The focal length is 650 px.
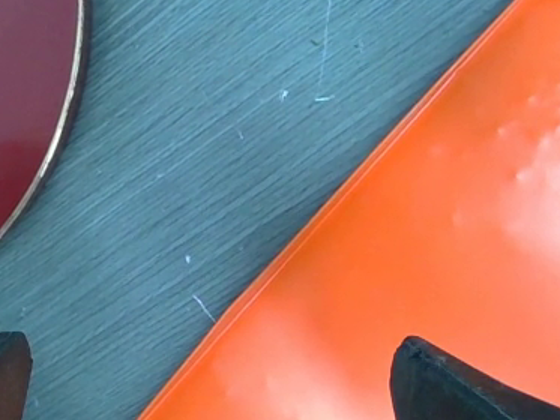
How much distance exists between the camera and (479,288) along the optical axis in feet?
0.932

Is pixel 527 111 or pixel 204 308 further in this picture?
pixel 204 308

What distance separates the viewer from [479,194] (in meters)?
0.284

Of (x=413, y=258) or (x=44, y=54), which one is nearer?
(x=413, y=258)

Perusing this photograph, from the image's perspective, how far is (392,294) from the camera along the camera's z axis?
290 mm

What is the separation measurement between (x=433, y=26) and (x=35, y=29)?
0.602ft

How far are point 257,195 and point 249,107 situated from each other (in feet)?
0.131

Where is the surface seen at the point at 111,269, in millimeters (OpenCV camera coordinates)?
(-83, 29, 312)

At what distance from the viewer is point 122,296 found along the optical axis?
31.1cm

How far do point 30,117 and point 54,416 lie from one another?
152mm

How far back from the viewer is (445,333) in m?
0.286

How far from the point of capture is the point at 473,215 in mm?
284

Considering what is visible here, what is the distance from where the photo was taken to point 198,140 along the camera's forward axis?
304 mm

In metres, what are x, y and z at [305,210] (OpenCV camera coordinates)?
(0.011, 0.001, 0.296)

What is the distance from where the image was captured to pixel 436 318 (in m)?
0.287

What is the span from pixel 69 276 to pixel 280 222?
0.110 m

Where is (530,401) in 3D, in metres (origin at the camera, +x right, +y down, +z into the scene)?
(0.040, 0.030, 0.104)

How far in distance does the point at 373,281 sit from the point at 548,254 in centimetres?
7.2

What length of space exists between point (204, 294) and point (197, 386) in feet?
0.147

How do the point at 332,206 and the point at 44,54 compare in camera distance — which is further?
the point at 44,54

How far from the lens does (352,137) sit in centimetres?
29.2
